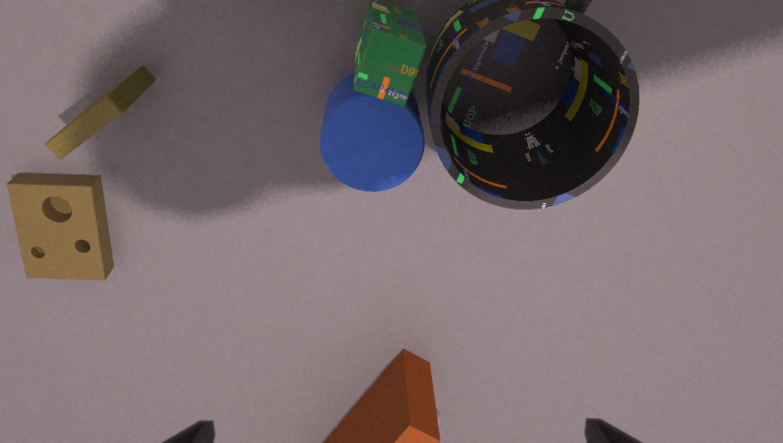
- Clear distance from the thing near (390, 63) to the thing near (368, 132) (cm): 0.7
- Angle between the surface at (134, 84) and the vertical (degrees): 0
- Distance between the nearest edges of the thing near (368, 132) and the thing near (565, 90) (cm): 0.5
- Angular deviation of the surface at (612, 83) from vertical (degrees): 2
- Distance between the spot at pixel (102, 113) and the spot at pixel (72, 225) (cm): 10.4
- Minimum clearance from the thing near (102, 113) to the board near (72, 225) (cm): 3.4
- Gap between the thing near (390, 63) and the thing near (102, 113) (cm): 11.2
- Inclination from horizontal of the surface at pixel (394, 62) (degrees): 0
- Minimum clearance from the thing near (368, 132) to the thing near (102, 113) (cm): 9.4
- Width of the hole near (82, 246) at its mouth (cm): 0.9
